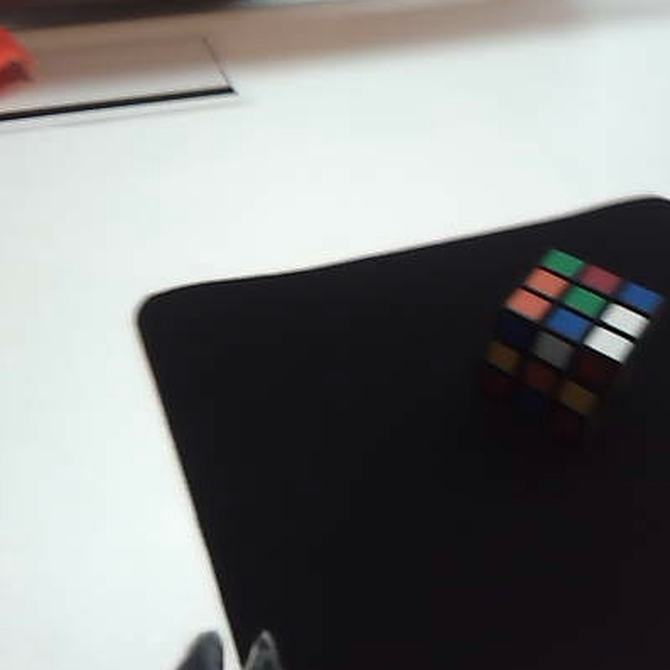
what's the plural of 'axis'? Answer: The plural of 'axis' is 'axes'.
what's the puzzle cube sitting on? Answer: It's sitting on the black mat.
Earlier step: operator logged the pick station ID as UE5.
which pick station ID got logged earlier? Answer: The logged pick station ID was UE5.
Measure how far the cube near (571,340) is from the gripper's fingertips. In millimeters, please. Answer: 277 millimetres
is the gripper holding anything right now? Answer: No, the gripper fingertips at the bottom edge aren't holding anything visible.
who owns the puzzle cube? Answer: I can't tell who owns it from a photo.
